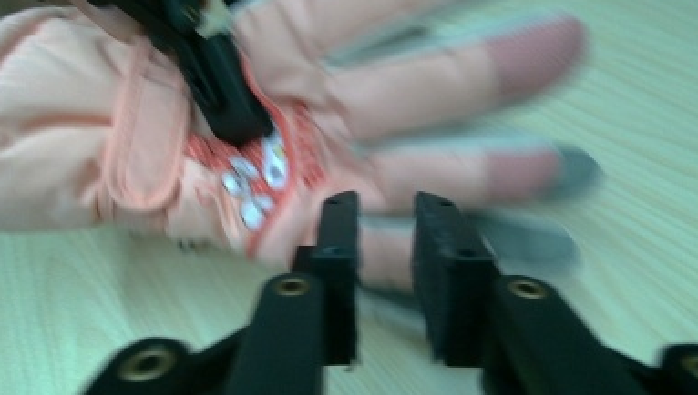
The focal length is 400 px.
the depth at the spot at pixel (x=635, y=164)? Answer in m.

0.220 metres

Checking: how far is the spot at pixel (x=640, y=375) from my camera right now? Answer in m.

0.058 metres

From the camera, how far is the spot at pixel (x=82, y=299)? Answer in m.

0.171 metres

If you measured straight from the spot at pixel (x=471, y=20) to the spot at pixel (x=210, y=170) with a ruler, what would you get? Answer in m.

0.245 metres

Let me know the depth of the spot at pixel (x=651, y=279). Answer in m.

0.180 metres

